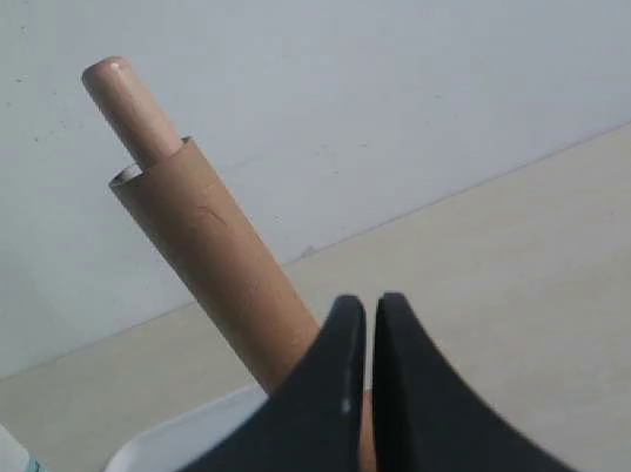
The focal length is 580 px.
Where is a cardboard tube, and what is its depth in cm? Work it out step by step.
Pixel: (217, 258)
Opposite edges: (189, 287), (256, 236)
Size in the image = √((256 - 189)² + (287 - 236)²) = 84 px
Physical size ≈ 4.5 cm
Distance from the camera = focal length × physical size / size in the image = 580 × 4.5 / 84 = 31.1 cm
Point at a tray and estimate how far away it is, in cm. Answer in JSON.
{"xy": [178, 440], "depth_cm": 54.3}
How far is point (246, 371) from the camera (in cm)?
58.8
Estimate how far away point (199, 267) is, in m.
0.31
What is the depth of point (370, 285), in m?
0.62
